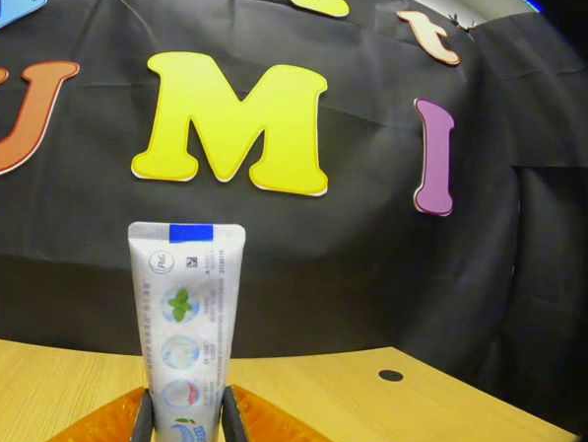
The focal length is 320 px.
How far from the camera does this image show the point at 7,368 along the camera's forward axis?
25.6 centimetres

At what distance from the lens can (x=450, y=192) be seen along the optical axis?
0.699 metres

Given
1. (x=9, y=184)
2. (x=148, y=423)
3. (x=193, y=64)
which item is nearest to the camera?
(x=148, y=423)

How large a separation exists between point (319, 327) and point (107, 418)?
0.552 m

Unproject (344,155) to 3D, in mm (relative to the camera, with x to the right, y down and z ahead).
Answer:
(102, -142, 596)

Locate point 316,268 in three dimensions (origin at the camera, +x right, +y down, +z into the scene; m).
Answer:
(0.043, 0.096, 0.570)

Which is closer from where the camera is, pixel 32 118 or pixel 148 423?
pixel 148 423

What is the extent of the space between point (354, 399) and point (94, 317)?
0.451 meters

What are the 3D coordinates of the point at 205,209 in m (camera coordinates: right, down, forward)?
(-0.141, -0.022, 0.493)

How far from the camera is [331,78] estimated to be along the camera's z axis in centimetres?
61.7

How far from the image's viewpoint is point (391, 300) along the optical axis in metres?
0.653

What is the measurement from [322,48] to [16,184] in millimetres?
695

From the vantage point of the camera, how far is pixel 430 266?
27.04 inches

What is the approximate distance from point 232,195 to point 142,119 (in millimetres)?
217

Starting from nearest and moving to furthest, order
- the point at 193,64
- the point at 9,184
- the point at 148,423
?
the point at 148,423
the point at 9,184
the point at 193,64

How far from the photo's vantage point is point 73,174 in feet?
1.351

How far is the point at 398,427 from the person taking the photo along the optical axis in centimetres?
33.9

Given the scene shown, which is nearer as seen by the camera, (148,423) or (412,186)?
(148,423)

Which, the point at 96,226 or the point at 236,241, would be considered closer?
the point at 236,241

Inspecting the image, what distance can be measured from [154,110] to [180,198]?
189 mm

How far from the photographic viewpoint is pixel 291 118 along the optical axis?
0.566m

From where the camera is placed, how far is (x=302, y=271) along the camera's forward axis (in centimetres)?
55.9

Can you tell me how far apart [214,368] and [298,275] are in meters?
0.459
